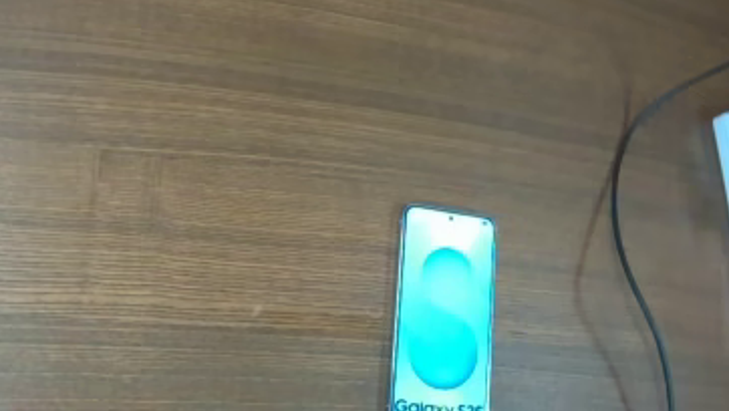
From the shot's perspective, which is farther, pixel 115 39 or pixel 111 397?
pixel 115 39

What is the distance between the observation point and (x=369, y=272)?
1.433 ft

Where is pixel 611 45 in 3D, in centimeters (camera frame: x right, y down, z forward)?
(19.3, -12.6, 56.2)

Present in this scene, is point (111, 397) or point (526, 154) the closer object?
point (111, 397)

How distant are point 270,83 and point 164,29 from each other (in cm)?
7.7

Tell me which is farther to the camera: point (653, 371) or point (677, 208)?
point (677, 208)

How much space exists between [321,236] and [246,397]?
0.374 feet

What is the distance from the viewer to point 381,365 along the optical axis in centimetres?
42.6

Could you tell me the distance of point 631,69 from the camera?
1.856 feet

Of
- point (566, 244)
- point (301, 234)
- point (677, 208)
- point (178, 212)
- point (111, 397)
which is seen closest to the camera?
point (111, 397)

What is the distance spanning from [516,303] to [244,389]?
8.07 inches

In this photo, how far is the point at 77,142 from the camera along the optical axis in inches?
14.93

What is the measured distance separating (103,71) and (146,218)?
96 mm

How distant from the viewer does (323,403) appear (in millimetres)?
405

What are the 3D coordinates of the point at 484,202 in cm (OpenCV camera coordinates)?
(8.3, -0.1, 48.4)

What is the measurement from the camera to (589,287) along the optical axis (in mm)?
505

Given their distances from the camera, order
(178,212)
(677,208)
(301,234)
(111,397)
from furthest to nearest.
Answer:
(677,208) → (301,234) → (178,212) → (111,397)

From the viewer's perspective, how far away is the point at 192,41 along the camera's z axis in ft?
1.39

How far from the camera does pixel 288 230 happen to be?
421 millimetres

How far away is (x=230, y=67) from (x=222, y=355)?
187mm

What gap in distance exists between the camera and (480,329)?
0.45 metres

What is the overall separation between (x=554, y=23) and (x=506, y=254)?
192 millimetres

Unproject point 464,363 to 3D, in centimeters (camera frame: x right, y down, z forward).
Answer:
(6.5, 10.6, 44.1)
